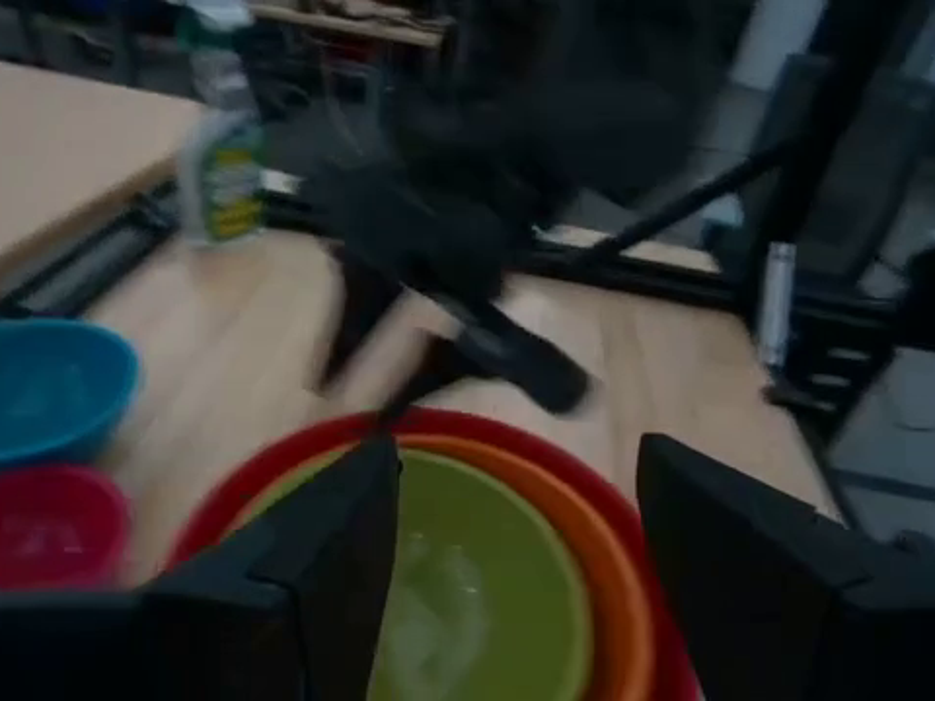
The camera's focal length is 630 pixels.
- From the fingertips, how far forward (along the gripper axis) is the orange bowl at (x=593, y=555)?
1: 20 cm
2: 12 cm
3: 33 cm
- 1: 20 cm
- Need to align with the red bowl at (x=26, y=532): what's my horizontal and vertical correction?
1: left by 29 cm, up by 18 cm
2: left by 29 cm, down by 18 cm
3: right by 29 cm, down by 18 cm
4: right by 29 cm, up by 18 cm
- 2: left by 29 cm, down by 18 cm
- How far must the jaws travel forward to reach the level of the green bowl at (x=484, y=639)?
1: 18 cm
2: 5 cm
3: 10 cm
4: 3 cm
- 1: 18 cm
- By how much should the gripper move forward to bring its tips level with the red bowl at (x=26, y=532)?
1: 15 cm
2: 23 cm
- 2: 23 cm
- Lateral offset, tool tip to the orange bowl at (x=593, y=555)?
1: right by 6 cm
2: left by 6 cm
- 1: right by 6 cm
